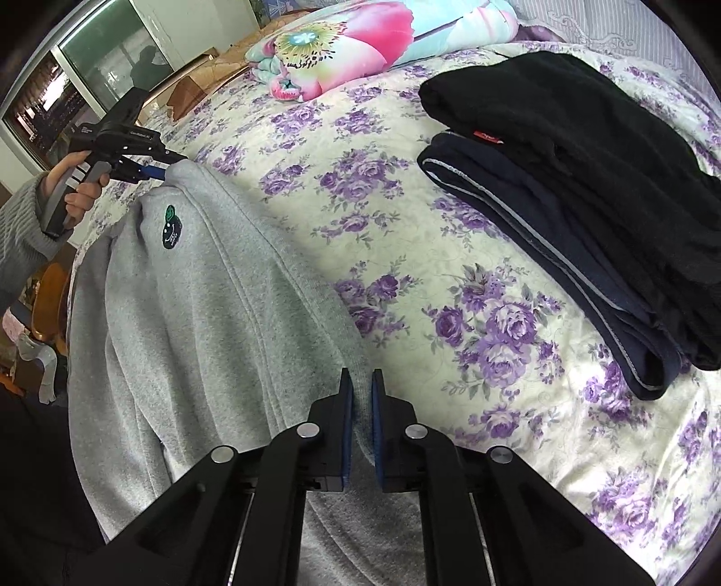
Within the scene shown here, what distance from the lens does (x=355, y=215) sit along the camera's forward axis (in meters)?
0.198

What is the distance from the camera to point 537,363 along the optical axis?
12.6cm

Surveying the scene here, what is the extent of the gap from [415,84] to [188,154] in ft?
1.169

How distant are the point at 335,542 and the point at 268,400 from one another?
0.301 feet

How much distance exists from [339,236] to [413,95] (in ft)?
0.722

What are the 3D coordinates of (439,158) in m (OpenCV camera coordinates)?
(0.057, -0.111, 0.182)

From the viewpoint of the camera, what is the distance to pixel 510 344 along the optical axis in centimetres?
13.5

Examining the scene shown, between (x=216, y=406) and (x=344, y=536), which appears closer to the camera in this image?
(x=344, y=536)

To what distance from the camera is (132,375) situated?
16.4cm

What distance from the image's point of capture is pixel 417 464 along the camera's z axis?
0.068 m

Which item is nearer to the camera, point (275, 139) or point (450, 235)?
point (450, 235)

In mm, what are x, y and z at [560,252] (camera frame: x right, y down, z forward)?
(119, -33, 134)

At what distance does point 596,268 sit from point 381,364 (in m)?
0.141

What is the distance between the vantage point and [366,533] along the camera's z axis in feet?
0.364

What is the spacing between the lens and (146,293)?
0.208m

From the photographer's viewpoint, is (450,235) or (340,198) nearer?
(450,235)

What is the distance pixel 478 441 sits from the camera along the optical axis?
0.121 metres
